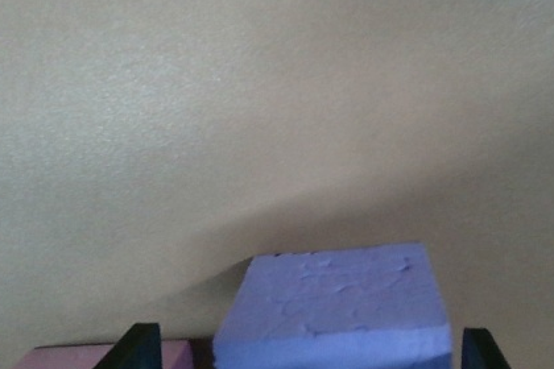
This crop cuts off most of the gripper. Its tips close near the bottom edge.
I need the offset from my fingertips to the purple block at (x=338, y=345) along my own left/right, up/down and forward/back axes.
0.009 metres to the right, 0.017 metres up, 0.031 metres back.
